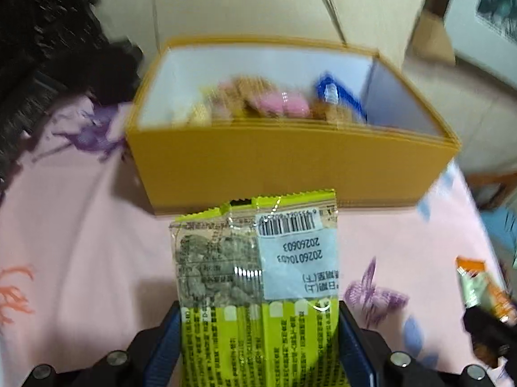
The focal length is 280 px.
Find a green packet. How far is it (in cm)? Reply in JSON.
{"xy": [256, 265], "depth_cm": 10.8}
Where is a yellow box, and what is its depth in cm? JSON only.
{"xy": [386, 162], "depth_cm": 24.0}
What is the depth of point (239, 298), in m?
0.105
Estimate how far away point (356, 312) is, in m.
0.252
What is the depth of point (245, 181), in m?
0.252
